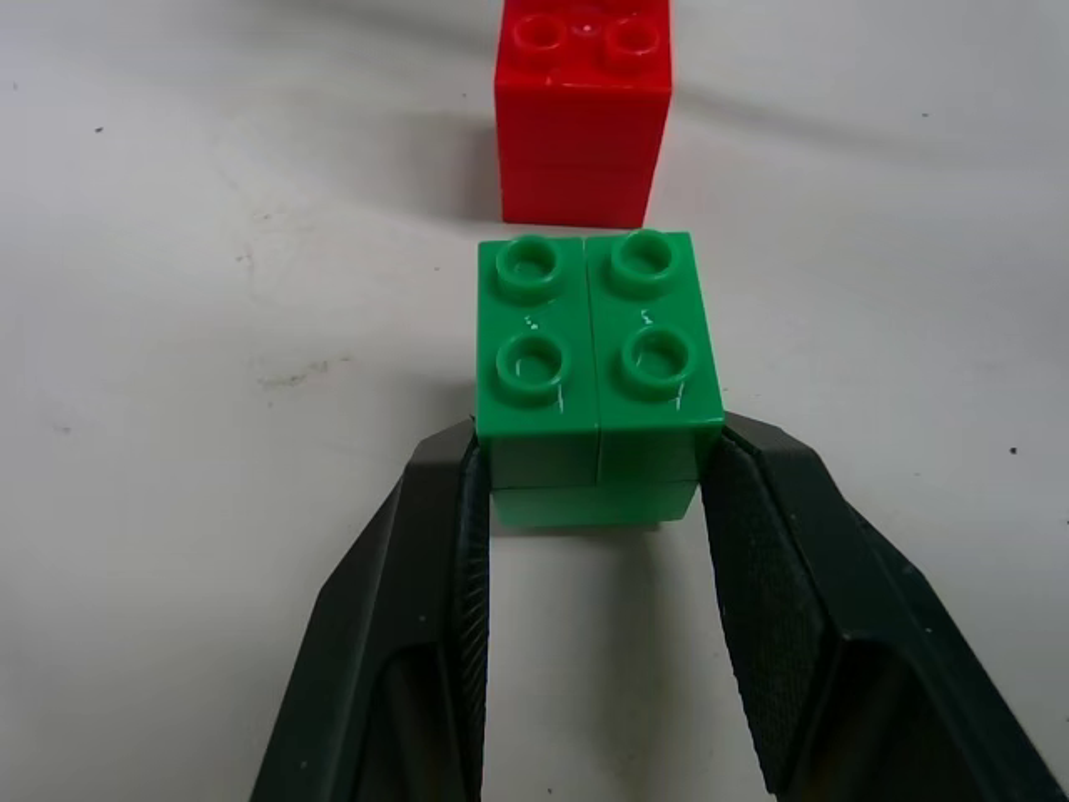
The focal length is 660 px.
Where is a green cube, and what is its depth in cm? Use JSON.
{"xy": [537, 383], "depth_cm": 9.1}
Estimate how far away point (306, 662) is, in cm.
6.4
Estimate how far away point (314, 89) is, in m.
0.17
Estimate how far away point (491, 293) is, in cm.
9.8
